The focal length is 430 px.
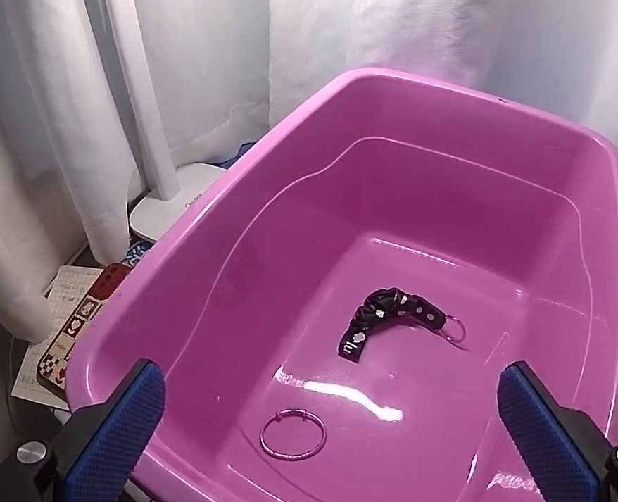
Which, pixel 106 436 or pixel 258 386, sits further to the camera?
pixel 258 386

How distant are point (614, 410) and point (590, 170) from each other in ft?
0.720

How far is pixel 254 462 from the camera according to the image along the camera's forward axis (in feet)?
1.049

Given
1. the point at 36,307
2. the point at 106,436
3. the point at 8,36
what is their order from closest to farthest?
the point at 106,436 < the point at 8,36 < the point at 36,307

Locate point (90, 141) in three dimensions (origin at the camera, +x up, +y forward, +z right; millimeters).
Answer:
(103, 365, -209)

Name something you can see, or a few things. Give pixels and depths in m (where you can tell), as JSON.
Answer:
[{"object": "white lamp", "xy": [145, 105], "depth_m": 0.420}, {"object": "thin ring", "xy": [292, 434]}, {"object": "black dotted band", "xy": [384, 303]}]

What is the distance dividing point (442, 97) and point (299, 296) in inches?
8.53

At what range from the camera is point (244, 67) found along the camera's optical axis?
519 millimetres

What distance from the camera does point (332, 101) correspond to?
1.090 feet

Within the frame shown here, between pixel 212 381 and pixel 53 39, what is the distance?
305mm

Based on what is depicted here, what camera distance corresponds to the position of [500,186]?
0.362 m

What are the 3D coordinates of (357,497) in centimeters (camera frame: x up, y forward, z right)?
(-19.2, 29.6, 3.6)

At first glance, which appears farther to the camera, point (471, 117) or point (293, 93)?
point (293, 93)

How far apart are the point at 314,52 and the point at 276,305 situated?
283 millimetres

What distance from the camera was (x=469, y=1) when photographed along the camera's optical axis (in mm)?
277

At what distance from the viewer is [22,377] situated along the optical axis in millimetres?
375

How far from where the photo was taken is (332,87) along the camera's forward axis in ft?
1.107

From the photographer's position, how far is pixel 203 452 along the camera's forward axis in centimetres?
30.0
